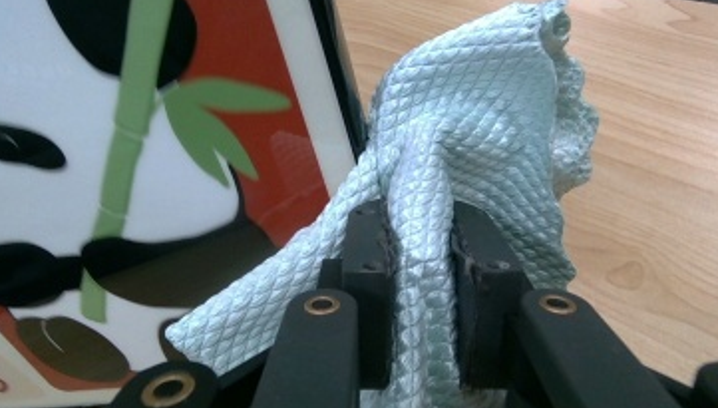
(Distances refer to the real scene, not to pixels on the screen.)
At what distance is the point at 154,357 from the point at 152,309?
0.094 feet

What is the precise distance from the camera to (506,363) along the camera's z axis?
76 mm

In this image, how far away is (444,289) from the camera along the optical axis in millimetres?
83

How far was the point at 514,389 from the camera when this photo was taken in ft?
0.240

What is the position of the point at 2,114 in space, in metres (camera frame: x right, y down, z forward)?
(-0.091, -0.023, 0.115)

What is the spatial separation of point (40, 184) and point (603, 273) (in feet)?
0.660

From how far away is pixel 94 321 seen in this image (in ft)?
0.532

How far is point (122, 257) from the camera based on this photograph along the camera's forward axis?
0.466 ft

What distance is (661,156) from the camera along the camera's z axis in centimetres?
19.7

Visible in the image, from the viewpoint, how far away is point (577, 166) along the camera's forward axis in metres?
0.117

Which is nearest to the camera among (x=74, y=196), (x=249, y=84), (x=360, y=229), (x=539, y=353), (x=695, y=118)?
(x=539, y=353)

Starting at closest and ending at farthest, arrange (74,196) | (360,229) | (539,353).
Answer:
(539,353) → (360,229) → (74,196)

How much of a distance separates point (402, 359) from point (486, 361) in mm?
15

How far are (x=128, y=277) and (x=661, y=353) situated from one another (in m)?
0.191

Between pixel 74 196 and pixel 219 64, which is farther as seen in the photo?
pixel 74 196

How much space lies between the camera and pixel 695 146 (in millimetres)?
195

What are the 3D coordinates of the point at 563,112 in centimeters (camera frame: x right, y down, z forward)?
(5.6, -2.5, 11.5)

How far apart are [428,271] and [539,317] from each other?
23mm

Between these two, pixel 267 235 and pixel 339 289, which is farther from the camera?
pixel 267 235

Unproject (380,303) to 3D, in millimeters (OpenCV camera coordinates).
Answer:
(4, 17, 74)

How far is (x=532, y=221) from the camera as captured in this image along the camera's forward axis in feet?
0.336

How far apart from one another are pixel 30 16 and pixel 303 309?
9.3 cm

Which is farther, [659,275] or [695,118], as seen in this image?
[695,118]
